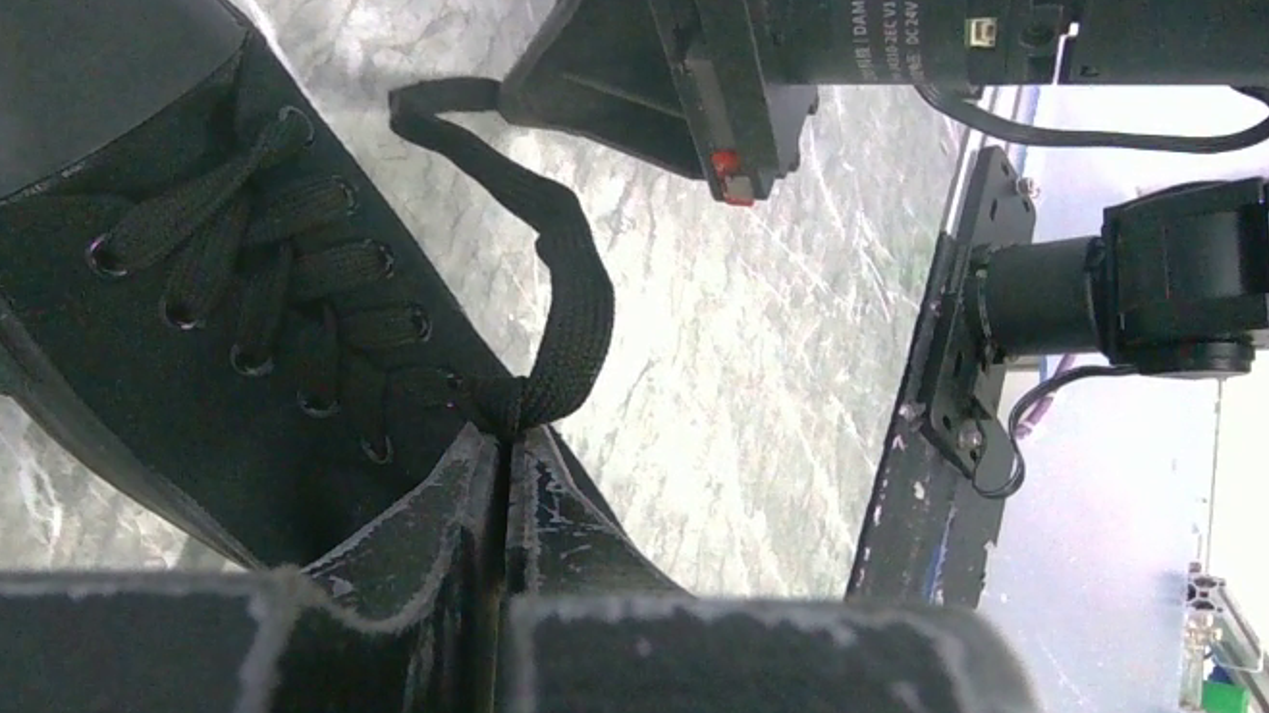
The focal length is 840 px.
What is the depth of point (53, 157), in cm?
15.4
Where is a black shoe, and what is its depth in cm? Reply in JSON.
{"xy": [191, 295], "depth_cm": 16.4}
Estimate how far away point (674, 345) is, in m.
0.316
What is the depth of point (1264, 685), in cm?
77.1
